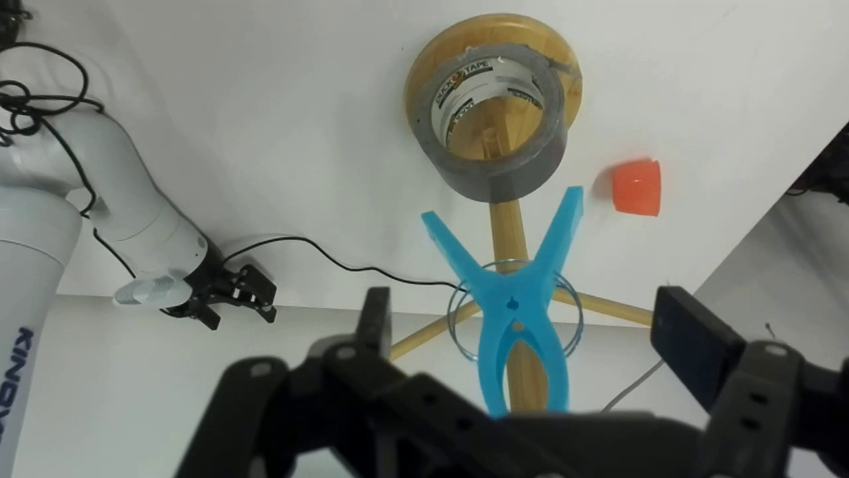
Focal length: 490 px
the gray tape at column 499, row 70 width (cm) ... 9.8
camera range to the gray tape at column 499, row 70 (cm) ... 35.4
